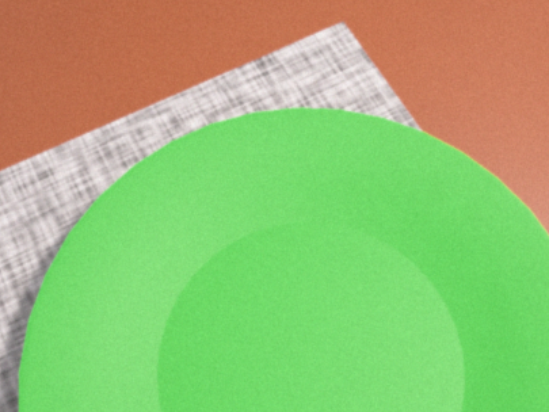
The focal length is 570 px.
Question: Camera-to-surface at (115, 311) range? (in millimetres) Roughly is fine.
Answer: It's about 246 mm away.

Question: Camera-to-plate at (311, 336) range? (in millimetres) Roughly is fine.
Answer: It's about 249 mm away.

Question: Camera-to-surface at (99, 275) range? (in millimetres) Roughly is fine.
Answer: It's about 247 mm away.

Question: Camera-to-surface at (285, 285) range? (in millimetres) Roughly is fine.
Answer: It's about 258 mm away.

